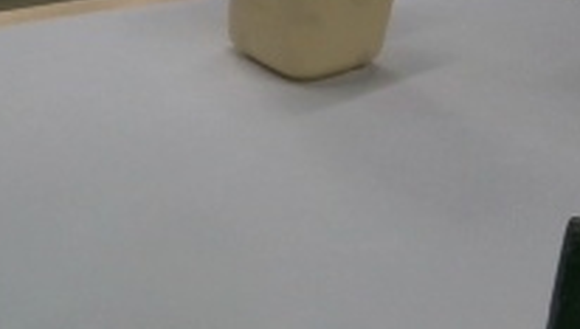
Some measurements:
nearest to cam (the point at (454, 302)|the point at (530, 156)) - the point at (454, 302)
the point at (229, 299) depth from viewpoint - 8.4 inches
the point at (4, 327) camera depth - 7.4 inches
the point at (260, 302) depth from viewpoint - 8.5 inches
the point at (223, 60) camera distance - 15.7 inches
